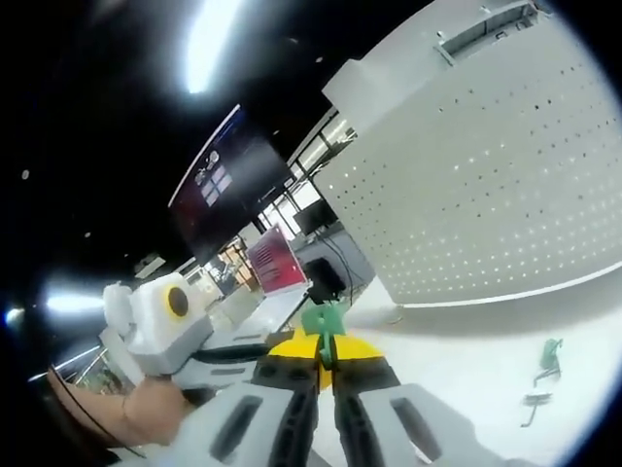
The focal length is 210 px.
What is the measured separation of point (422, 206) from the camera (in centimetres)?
29.8

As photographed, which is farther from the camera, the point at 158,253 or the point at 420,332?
the point at 158,253

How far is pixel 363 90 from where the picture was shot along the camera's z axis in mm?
2226

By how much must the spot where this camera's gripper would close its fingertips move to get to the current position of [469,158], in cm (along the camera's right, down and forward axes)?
(18.1, -16.2, 7.8)

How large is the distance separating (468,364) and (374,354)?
0.278 metres

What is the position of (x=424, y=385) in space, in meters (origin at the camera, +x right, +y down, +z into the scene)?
(0.160, 0.234, 0.236)

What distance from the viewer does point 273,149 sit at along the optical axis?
56.3cm

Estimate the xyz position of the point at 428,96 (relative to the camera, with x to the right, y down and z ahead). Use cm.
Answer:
(13.6, -18.5, 19.5)

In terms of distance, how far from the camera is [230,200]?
0.659 m

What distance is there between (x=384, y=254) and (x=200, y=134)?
279.3 cm

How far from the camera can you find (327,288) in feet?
8.754

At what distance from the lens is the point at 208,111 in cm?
180.5

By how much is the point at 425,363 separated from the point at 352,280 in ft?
7.499

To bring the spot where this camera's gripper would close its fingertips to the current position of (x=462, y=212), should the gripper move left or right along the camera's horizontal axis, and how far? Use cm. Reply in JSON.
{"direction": "right", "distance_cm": 19.4}

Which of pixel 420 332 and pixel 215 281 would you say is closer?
pixel 420 332

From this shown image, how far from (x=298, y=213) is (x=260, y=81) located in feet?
6.198

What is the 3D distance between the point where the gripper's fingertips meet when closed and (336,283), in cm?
254.3

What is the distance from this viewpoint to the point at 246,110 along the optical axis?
1.793 feet

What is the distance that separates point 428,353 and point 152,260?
19.114 ft

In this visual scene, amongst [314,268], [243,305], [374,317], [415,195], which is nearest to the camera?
[415,195]

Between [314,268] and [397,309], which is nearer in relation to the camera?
[397,309]

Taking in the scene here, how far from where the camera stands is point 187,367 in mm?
101

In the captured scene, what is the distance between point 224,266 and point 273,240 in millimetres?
4584

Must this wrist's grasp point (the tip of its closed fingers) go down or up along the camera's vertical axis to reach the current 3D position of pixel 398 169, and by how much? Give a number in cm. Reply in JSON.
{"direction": "up", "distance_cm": 16.3}

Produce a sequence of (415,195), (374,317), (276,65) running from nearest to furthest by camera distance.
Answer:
(415,195) → (374,317) → (276,65)

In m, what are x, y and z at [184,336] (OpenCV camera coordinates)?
(-0.101, 0.070, 0.111)

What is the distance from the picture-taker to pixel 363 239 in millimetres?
432
